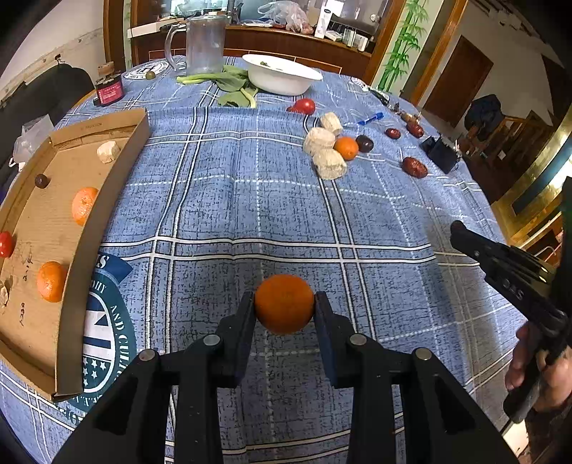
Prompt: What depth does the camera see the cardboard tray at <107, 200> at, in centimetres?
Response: 14.7 cm

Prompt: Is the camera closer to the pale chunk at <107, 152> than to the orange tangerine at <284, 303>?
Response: No

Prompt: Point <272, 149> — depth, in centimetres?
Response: 24.0 cm

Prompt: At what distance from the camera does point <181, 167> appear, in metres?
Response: 0.204 m

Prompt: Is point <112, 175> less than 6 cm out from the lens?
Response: No

